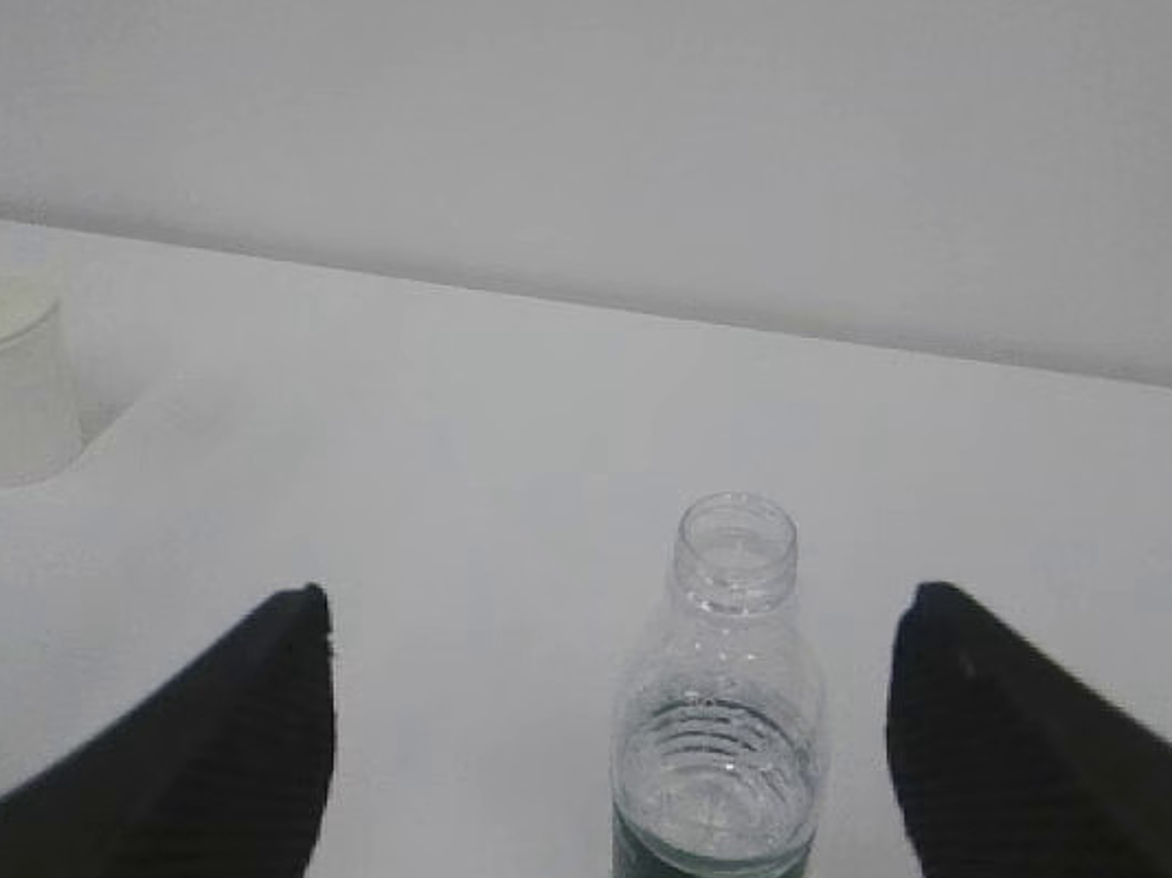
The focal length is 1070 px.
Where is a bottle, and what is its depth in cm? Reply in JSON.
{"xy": [718, 712], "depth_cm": 27.2}
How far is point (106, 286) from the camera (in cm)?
68.2
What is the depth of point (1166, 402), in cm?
57.7
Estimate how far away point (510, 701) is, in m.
0.423
